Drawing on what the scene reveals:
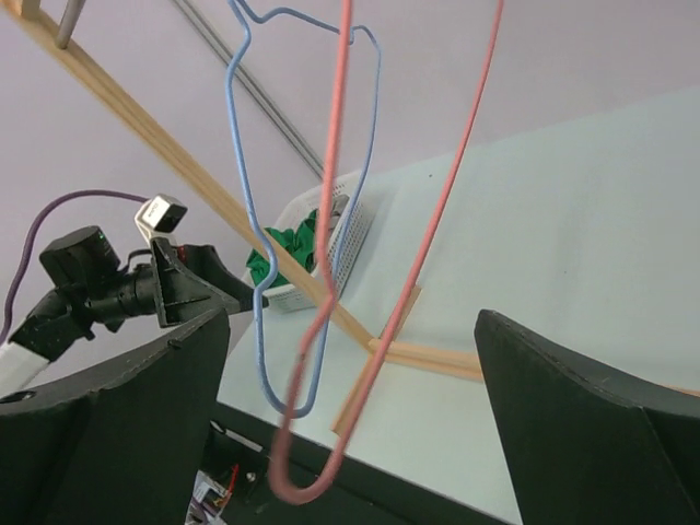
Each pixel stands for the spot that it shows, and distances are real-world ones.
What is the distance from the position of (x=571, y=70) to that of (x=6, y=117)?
1.02 metres

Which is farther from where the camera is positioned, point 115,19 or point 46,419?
point 115,19

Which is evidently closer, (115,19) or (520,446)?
(520,446)

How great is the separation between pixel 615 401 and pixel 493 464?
45.0cm

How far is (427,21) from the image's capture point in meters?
0.78

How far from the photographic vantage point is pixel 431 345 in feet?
2.08

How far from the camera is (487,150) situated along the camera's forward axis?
0.90 metres

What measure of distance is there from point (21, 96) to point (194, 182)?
584mm

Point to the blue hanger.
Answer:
(246, 197)

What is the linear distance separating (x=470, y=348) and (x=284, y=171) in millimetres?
817

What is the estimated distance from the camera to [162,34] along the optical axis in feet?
3.25

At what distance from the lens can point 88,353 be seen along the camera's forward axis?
864 millimetres

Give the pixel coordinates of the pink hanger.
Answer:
(380,357)

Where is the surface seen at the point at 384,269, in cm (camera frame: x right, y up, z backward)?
(5.7, -0.9, -83.9)

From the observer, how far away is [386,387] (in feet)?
2.05

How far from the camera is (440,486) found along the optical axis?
480mm

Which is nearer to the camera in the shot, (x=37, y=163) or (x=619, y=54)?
(x=619, y=54)

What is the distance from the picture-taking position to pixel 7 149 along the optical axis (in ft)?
2.56

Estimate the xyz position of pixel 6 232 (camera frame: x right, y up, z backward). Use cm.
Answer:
(-64.0, 6.0, -77.5)
